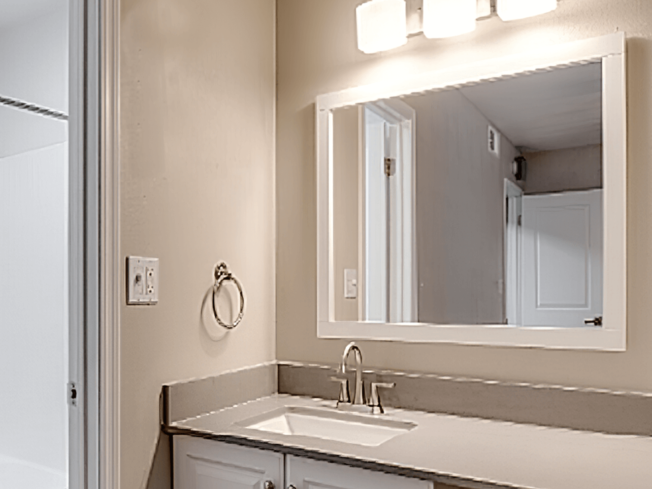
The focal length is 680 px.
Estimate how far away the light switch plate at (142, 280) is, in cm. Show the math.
Edges: (142, 256), (142, 304)
Real size ≈ 12.4 cm
Size in pixels = 304 - 256 = 48 px
Depth = focal length * real size / size in pixels = 680 * 12.4 / 48 = 175.7 cm
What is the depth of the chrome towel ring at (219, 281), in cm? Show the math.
Edges: (226, 264), (224, 328)
Real size ≈ 19.2 cm
Size in pixels = sqrt((226 - 224)^2 + (328 - 264)^2) = 64 px
Depth = focal length * real size / size in pixels = 680 * 19.2 / 64 = 204.0 cm
